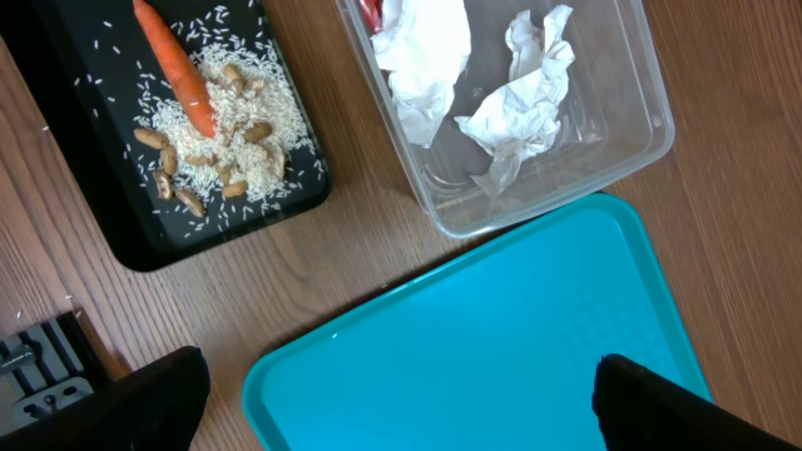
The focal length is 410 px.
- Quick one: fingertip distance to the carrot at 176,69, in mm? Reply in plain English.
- Approximately 329 millimetres.
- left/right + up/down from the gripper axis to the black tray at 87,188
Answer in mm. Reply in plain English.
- It's 253 millimetres left and 42 millimetres down.
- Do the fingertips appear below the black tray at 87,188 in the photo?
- Yes.
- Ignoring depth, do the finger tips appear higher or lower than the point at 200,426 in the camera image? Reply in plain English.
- The finger tips are higher in the camera image.
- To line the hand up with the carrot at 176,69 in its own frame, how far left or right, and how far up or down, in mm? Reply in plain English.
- Move the gripper 181 millimetres left and 44 millimetres up.
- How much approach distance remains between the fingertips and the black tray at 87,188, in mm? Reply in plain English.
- It's 231 millimetres.
